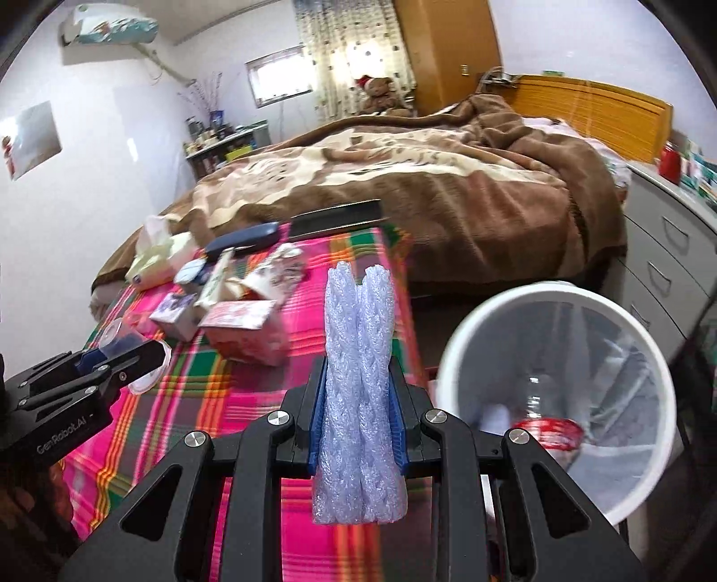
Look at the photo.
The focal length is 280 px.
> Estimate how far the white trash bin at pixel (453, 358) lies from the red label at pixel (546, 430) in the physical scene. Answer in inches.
5
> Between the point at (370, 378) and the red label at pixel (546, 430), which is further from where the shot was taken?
red label at pixel (546, 430)
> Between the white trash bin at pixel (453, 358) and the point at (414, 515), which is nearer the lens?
point at (414, 515)
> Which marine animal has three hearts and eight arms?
An octopus
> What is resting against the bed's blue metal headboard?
The bed's headboard isn't blue metal; it is a yellowish-brown wooden one.
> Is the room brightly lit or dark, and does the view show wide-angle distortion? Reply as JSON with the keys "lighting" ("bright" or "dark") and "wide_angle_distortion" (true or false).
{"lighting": "bright", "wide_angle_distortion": true}
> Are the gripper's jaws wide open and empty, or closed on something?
Closed on something
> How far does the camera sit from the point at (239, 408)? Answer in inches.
9
